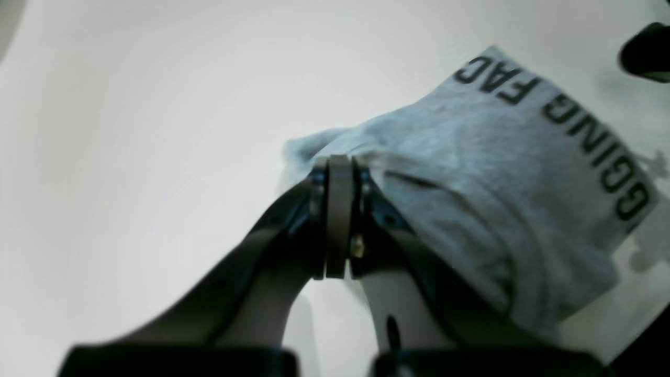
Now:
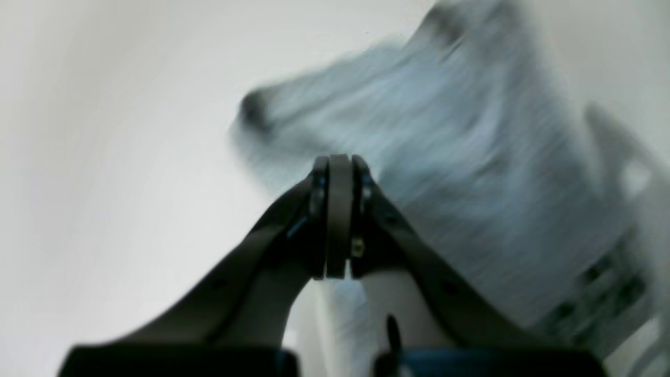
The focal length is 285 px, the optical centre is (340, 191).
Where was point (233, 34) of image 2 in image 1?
[204, 75]
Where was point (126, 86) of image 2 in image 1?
[116, 138]
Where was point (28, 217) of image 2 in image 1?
[47, 277]
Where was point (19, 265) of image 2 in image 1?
[49, 323]
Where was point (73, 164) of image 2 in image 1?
[82, 217]
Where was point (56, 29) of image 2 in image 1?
[32, 103]
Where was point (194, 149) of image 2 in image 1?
[197, 176]
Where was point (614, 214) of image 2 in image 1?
[546, 144]
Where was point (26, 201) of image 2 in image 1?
[41, 263]
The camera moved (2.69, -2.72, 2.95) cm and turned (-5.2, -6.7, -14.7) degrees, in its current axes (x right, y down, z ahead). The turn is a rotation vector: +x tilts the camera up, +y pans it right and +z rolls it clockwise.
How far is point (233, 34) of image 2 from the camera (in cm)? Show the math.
Same point in image 1: (204, 75)
Lens distortion: small
Without the rotation = (204, 75) rotated by (5.2, 6.7, 14.7) degrees = (274, 22)
Shift in x = 274 - 233 = 41 px
Pixels from centre = 274 - 340 = -66 px
Depth = (focal length * move right - pixels from centre * move ahead) / shift = (285 * 2.69 - (-66) * 2.95) / 41 = (766.65 - (-194.7)) / 41 = 961.35 / 41 = 23.4 cm
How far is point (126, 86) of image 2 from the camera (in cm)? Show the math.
Same point in image 1: (116, 138)
Lens distortion: small
Without the rotation = (116, 138) rotated by (5.2, 6.7, 14.7) degrees = (182, 67)
Shift in x = 182 - 126 = 56 px
Pixels from centre = 182 - 340 = -158 px
Depth = (focal length * move right - pixels from centre * move ahead) / shift = (285 * 2.69 - (-158) * 2.95) / 56 = (766.65 - (-466.1)) / 56 = 1232.75 / 56 = 22.0 cm
